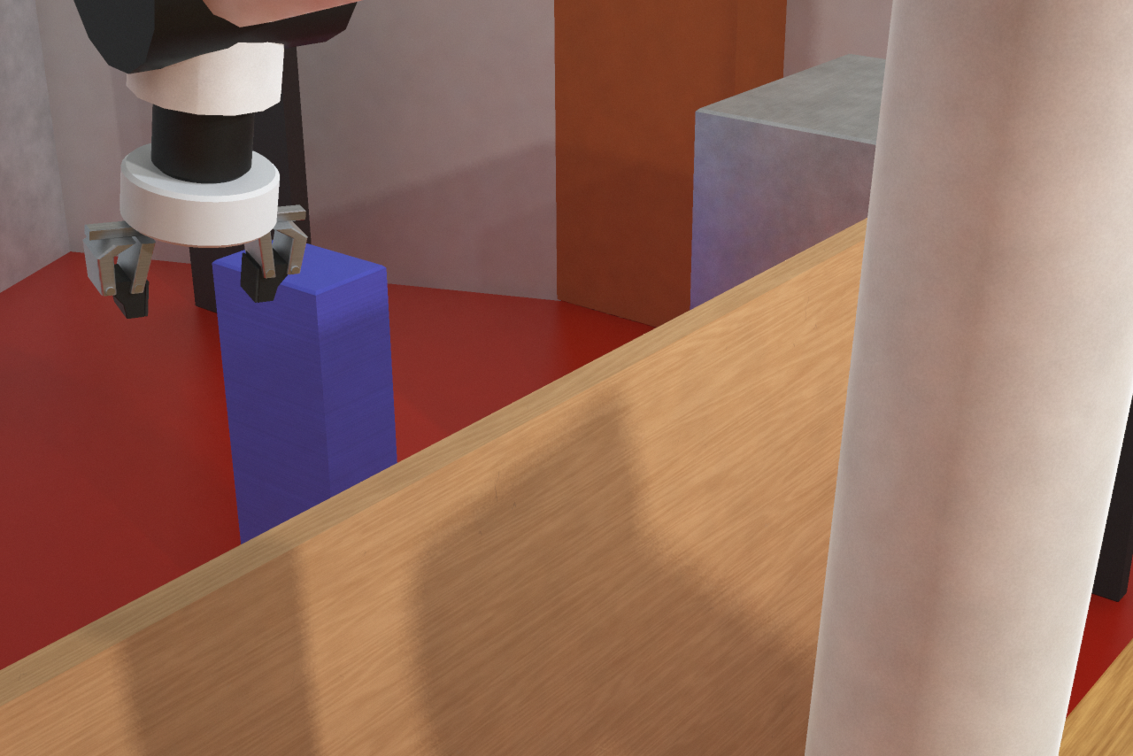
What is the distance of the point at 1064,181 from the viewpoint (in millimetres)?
391

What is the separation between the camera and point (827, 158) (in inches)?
78.93

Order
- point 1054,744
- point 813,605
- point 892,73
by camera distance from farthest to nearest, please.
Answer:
1. point 813,605
2. point 1054,744
3. point 892,73

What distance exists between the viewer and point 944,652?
0.457 m

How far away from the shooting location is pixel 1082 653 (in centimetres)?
234.2

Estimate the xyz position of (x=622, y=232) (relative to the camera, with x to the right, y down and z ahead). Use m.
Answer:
(0.121, -0.314, 3.460)

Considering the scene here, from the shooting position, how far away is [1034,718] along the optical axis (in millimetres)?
470

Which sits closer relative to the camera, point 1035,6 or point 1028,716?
point 1035,6

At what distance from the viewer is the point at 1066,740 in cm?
92.6

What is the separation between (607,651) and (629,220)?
2.575 metres

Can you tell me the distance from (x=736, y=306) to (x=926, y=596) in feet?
1.618

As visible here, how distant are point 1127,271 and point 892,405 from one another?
0.070 m

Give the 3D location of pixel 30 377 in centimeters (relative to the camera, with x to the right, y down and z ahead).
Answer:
(-109.4, -0.1, 327.2)

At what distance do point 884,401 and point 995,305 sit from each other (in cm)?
4.6

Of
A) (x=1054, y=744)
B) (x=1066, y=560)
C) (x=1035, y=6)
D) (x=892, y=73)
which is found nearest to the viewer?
(x=1035, y=6)

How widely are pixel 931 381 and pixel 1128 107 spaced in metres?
0.086

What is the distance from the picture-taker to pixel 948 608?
45.0cm

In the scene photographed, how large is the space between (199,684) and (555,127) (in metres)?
2.904

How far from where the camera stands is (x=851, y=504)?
18.31 inches

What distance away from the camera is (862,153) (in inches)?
77.61

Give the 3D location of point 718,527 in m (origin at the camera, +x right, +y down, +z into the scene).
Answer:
(0.093, 0.091, 0.980)

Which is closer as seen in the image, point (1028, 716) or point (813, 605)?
point (1028, 716)

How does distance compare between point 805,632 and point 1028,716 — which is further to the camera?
point 805,632
